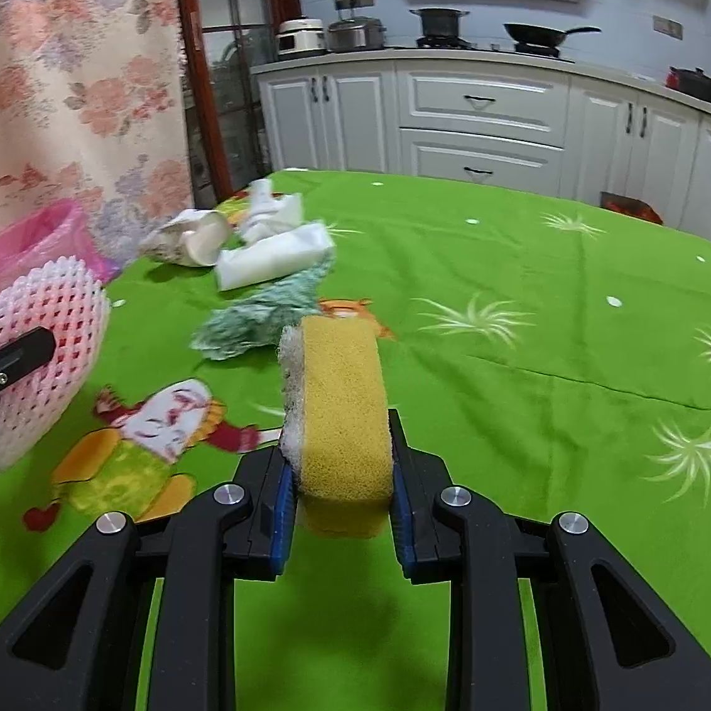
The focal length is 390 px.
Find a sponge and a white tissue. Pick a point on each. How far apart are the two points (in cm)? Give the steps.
Sponge: at (336, 433), depth ~ 9.7 cm
White tissue: at (291, 251), depth ~ 29.7 cm
Difference in the image plane ~ 9.4 cm
Depth difference = 29.7 - 9.7 = 20.0 cm
Straight-line distance = sqrt(difference in the image plane**2 + depth difference**2) = sqrt(9.4**2 + 20.0**2) = 22.1 cm
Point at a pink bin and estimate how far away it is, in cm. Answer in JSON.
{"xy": [56, 231], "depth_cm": 29.0}
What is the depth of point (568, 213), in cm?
35.4
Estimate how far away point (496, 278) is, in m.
0.274
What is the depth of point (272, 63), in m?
1.613
